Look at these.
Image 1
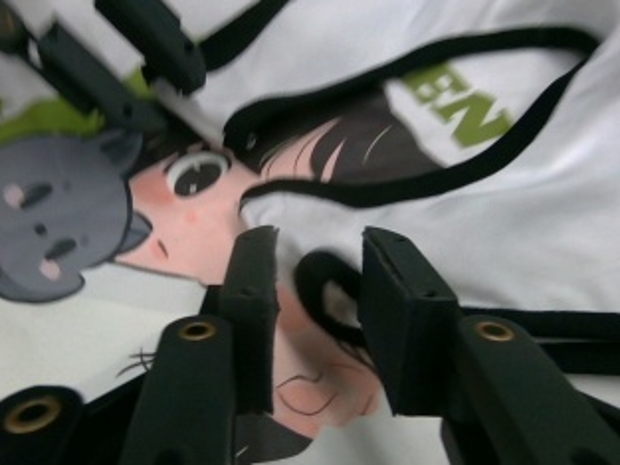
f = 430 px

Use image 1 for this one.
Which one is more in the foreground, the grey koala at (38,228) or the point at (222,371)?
The point at (222,371)
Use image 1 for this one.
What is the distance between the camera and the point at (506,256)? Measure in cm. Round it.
14 cm
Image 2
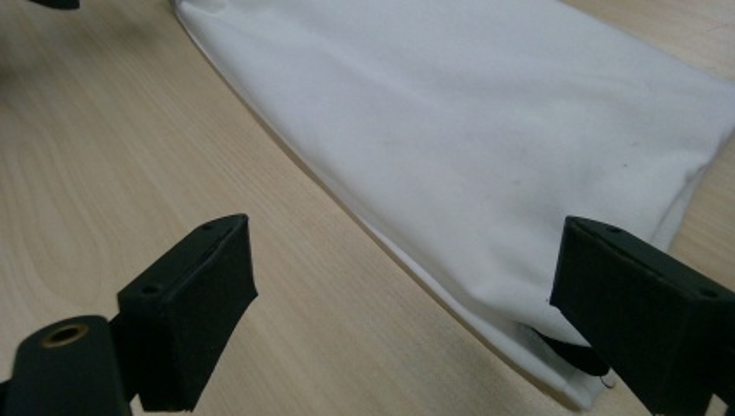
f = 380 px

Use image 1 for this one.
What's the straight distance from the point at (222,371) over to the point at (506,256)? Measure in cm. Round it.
11 cm
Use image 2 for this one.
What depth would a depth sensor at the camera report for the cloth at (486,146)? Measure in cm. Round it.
18 cm
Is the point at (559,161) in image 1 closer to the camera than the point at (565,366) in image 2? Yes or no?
No
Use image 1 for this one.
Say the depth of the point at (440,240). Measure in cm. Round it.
14 cm
